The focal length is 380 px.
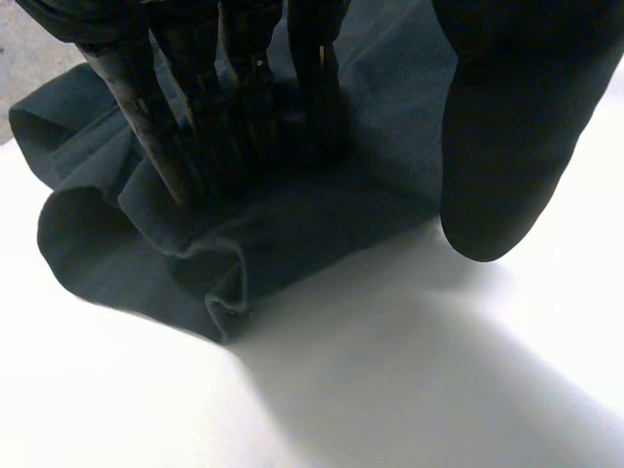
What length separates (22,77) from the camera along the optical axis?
1.957 feet

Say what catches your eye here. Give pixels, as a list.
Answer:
- rumpled cloth [292,234]

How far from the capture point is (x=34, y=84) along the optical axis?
606 millimetres

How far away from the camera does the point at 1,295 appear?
0.234m

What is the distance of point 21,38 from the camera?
0.578 m

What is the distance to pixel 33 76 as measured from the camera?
60.3 cm

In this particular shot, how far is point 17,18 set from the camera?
566 millimetres

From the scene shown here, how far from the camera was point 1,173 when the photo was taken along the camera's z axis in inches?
18.35
